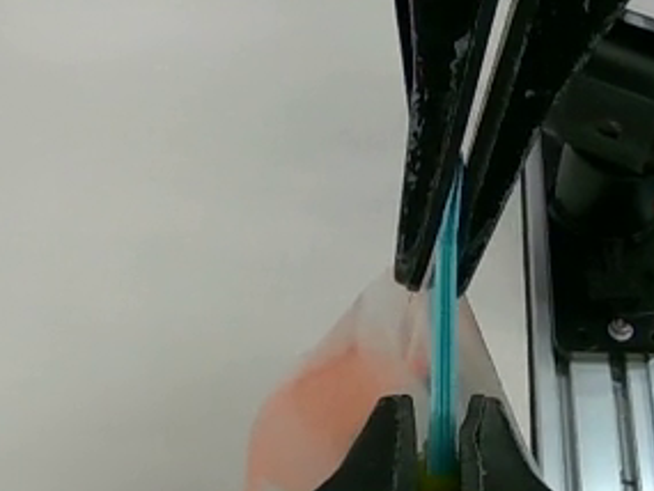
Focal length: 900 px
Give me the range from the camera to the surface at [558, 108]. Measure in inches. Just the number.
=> 16.6
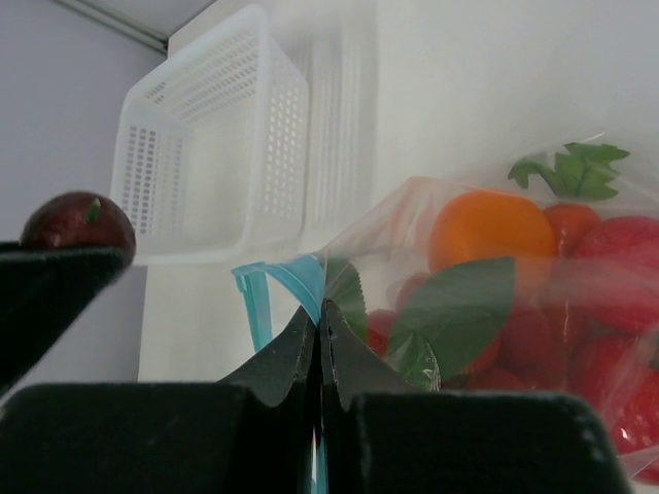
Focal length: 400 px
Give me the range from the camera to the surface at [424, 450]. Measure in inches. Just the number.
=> 1.2
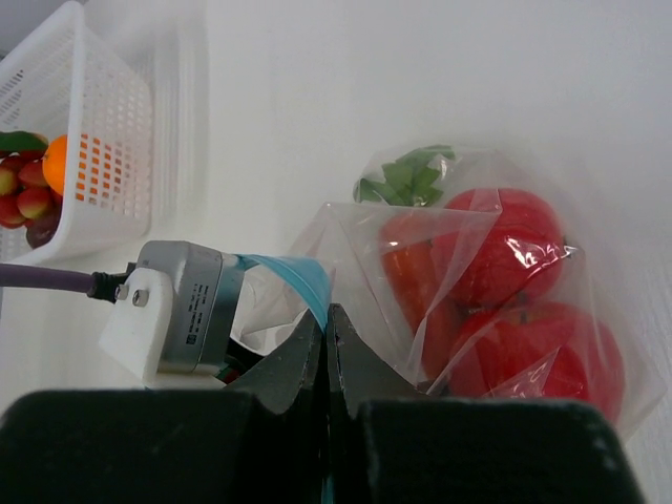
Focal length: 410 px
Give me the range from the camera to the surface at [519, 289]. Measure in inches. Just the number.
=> 8.6
